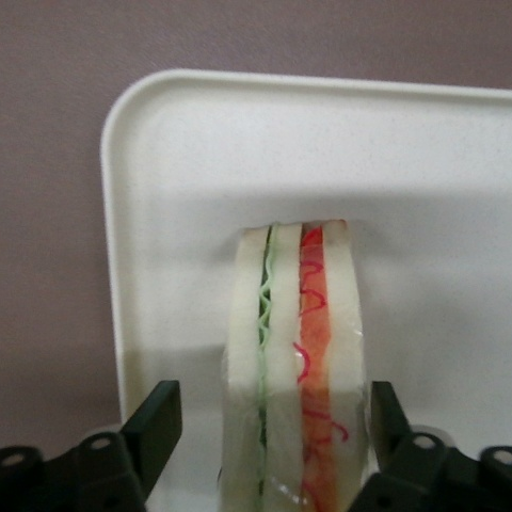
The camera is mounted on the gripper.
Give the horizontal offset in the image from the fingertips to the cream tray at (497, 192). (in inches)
For the cream tray at (497, 192): 3.8 inches to the right.
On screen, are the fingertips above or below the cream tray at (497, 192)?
In the picture, the fingertips are below the cream tray at (497, 192).
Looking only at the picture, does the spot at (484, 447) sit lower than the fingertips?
Yes.
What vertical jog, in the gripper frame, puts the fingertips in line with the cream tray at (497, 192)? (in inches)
The TCP, moving up or down in the gripper frame to center on the cream tray at (497, 192), needs to go 3.1 inches up.
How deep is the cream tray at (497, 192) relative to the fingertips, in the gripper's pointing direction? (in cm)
Roughly 3.3 centimeters ahead of the tips.
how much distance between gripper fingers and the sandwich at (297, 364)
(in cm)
Estimated at 2.5 centimeters.
